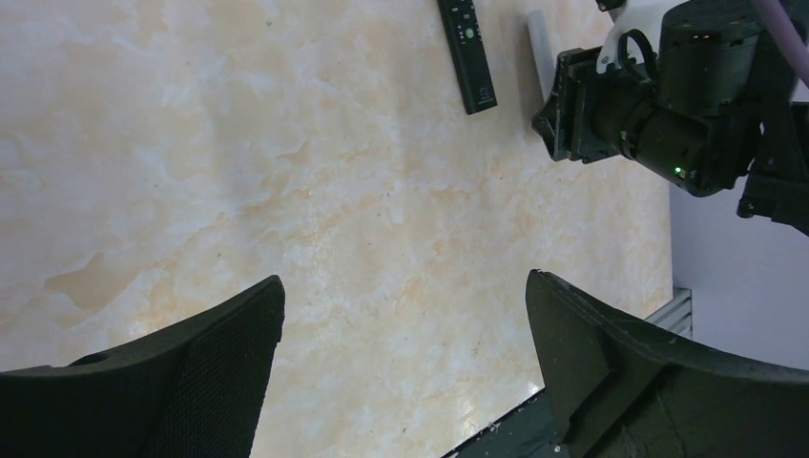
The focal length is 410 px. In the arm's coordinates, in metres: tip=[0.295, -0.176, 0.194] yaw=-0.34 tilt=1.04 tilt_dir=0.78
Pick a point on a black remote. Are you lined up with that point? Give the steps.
Black remote: pixel (484, 102)
Spot straight below the gripper: (262, 259)
Offset right in the image ≈ 0.204 m
Offset up in the image ≈ 0.147 m
Image right, in the arm's axes = (cos(yaw), sin(yaw)) = (cos(-0.34), sin(-0.34)) = (0.943, -0.333)
Image up, in the arm's axes = (-sin(yaw), cos(yaw)) = (0.333, 0.943)
Move = offset right × image right + offset up × image up = 0.204 × (0.943, -0.333) + 0.147 × (0.333, 0.943) = (0.241, 0.071) m
Target = tip + move = (0.295, -0.176) + (0.241, 0.071) = (0.536, -0.105) m
Distance to move = √(0.241² + 0.071²) = 0.251 m
Lined up (within 0.02 m)? 0.251 ≥ 0.02, so no
